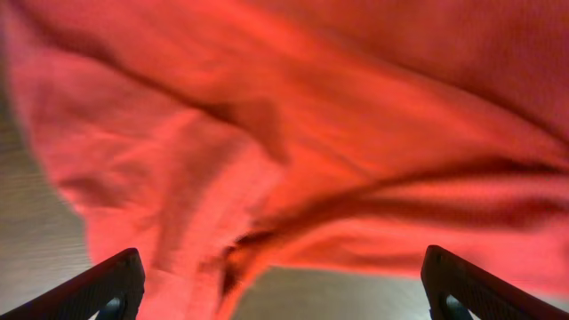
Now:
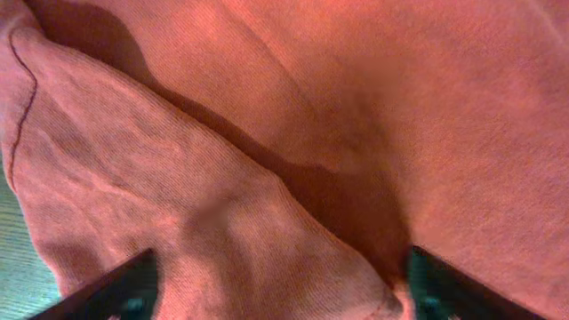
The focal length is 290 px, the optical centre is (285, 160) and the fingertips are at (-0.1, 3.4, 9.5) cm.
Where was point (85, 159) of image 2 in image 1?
[88, 118]
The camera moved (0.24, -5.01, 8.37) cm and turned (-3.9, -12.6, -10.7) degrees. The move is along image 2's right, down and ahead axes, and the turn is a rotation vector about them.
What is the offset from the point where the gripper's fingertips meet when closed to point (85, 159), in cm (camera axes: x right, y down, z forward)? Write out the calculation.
Same point in image 1: (88, 118)
Lens distortion: small
Corrected for the turn = (88, 118) rotated by (3.9, 12.6, 10.7) degrees = (179, 76)
Shift in x = 179 - 85 = 94 px
Pixels from centre = 179 - 285 = -106 px
Depth = (focal length × move right - pixels from centre × move ahead) / shift = (290 × 0.24 - (-106) × 8.37) / 94 = (69.6 - (-887.22)) / 94 = 956.82 / 94 = 10.2 cm
Right of the camera = (x - centre x) × depth / focal length = (85 - 285) × 10.2 / 290 = -7.0 cm
Down from the camera = (y - centre y) × depth / focal length = (159 - 160) × 10.2 / 290 = 0.0 cm
From the fingertips = (right, down, depth) - fingertips = (-7.0, 0.0, 10.2) - (-0.1, 3.4, 9.5) = (-6.9, -3.4, 0.7) cm
Between the fingers? no
